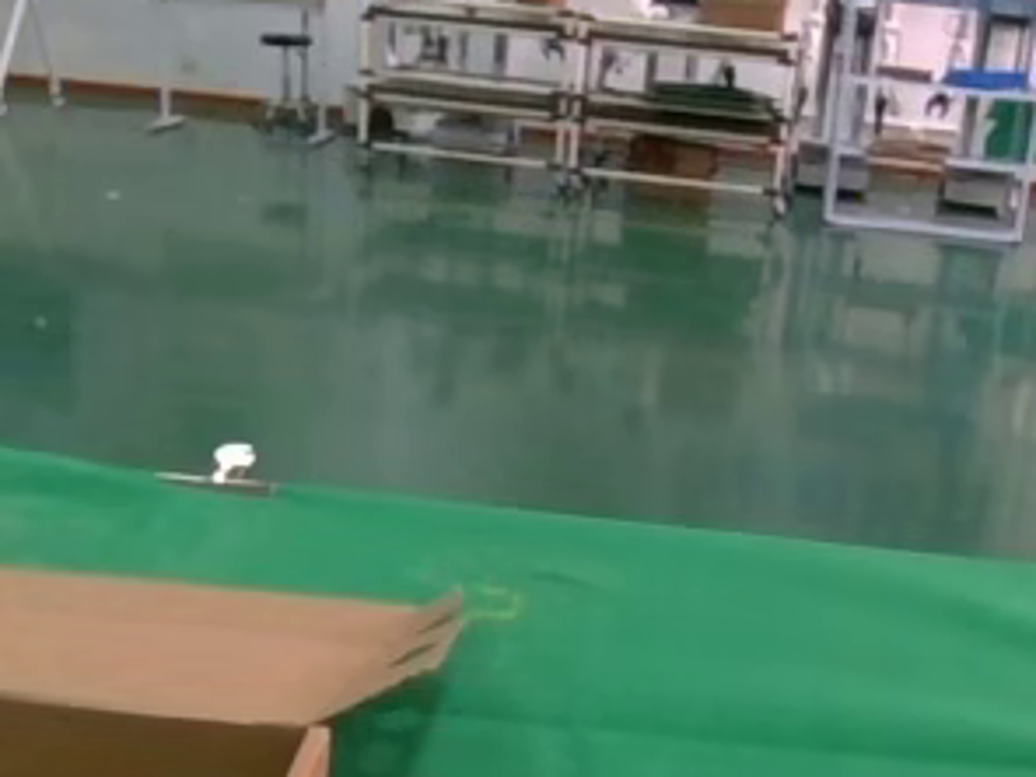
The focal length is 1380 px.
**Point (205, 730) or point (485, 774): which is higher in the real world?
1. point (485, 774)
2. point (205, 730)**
2

